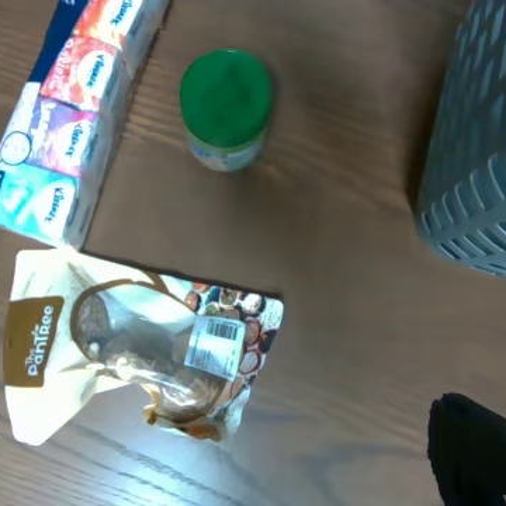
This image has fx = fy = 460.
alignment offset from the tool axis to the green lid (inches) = right by 1, then up by 1
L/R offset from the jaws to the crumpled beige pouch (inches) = left by 2
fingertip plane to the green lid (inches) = 11
